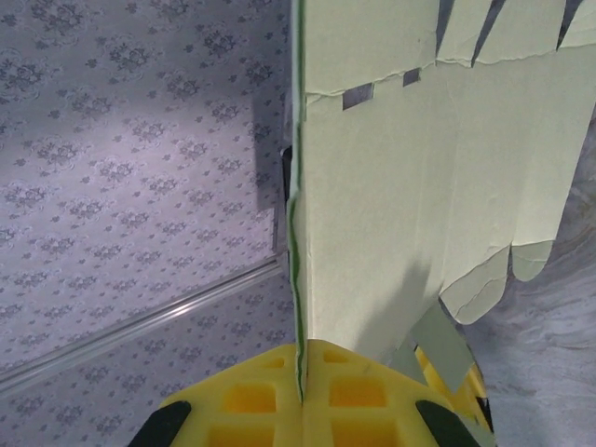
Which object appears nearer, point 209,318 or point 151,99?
point 151,99

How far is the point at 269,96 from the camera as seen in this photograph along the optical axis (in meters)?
0.647

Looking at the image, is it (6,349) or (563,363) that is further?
(6,349)

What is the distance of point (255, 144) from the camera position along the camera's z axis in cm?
70.7

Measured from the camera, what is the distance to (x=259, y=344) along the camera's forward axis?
0.878 meters

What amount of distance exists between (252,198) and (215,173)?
0.418 feet

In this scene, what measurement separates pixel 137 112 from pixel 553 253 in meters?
0.553

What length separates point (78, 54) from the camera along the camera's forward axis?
1.493ft

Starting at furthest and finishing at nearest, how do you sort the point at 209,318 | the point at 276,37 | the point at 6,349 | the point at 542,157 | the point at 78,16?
1. the point at 209,318
2. the point at 6,349
3. the point at 276,37
4. the point at 78,16
5. the point at 542,157

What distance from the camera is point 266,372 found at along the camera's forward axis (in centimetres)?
7.5

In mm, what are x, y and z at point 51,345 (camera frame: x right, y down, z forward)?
(-539, 266, 783)

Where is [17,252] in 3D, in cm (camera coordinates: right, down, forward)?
(-46.5, 4.8, 59.3)

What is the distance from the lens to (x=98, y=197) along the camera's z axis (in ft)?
1.986

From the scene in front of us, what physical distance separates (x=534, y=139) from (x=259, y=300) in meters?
0.809

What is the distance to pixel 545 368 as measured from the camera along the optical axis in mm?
363

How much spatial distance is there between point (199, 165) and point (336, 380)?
64.4 centimetres

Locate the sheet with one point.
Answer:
(419, 186)

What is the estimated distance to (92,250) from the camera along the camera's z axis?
67.2cm
